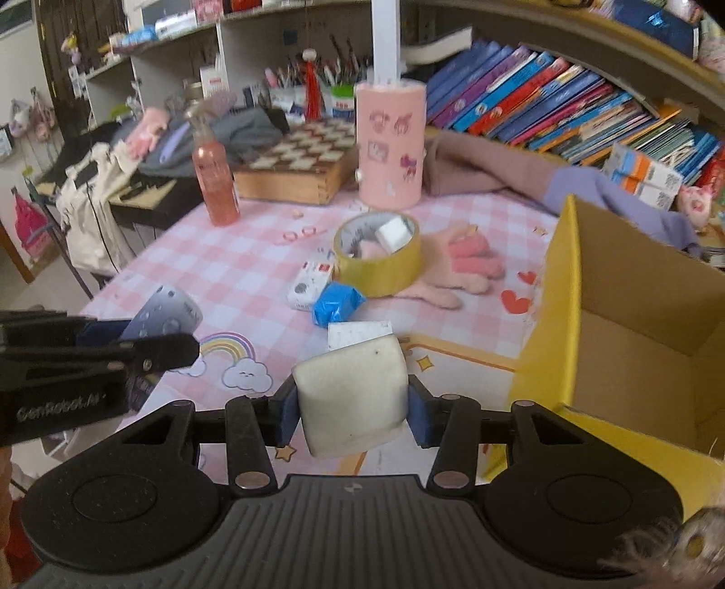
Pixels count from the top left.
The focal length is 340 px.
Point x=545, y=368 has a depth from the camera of 16cm.
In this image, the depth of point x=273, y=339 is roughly 29cm.
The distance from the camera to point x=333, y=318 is 28cm.
